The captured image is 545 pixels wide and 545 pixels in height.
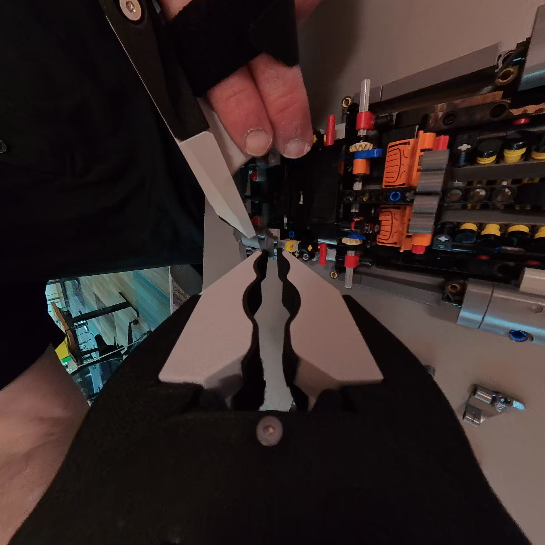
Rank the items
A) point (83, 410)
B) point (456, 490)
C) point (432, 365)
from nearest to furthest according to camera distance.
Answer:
point (456, 490) → point (432, 365) → point (83, 410)

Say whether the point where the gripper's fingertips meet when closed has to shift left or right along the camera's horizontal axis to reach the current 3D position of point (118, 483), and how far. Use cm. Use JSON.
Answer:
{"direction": "left", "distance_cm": 2.9}

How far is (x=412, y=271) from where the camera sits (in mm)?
140

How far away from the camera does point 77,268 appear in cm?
27.8

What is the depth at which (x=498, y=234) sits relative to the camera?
9.5 centimetres

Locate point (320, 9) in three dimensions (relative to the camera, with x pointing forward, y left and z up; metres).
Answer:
(0.150, -0.031, 0.172)

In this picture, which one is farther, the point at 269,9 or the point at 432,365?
the point at 432,365

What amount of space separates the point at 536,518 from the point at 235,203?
0.855 ft

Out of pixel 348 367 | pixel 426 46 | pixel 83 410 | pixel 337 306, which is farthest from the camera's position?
pixel 83 410

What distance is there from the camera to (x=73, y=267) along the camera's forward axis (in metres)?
0.273

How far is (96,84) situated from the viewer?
0.213 meters

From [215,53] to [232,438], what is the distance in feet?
0.395

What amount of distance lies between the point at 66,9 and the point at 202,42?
0.231 meters

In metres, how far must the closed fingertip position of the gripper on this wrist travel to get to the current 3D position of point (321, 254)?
0.032

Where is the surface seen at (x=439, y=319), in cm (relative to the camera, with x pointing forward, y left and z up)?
(14.8, -10.8, -3.0)

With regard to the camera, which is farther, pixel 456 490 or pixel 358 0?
pixel 358 0

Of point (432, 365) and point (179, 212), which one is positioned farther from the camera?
point (179, 212)

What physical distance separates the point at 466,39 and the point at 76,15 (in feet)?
0.969

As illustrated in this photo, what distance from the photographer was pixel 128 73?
0.225 m

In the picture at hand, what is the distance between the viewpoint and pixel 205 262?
0.999ft

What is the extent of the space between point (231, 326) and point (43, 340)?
0.306 m

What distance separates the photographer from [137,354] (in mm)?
70

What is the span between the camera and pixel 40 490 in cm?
20.0

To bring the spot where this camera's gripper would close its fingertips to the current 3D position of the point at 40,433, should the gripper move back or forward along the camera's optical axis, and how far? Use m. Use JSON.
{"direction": "forward", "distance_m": 0.069}

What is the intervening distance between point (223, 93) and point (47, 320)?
1.090ft

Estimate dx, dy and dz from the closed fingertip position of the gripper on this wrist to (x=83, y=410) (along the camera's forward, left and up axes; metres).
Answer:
(0.110, 0.217, -0.173)

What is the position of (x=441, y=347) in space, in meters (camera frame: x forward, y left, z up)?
(0.151, -0.111, -0.049)
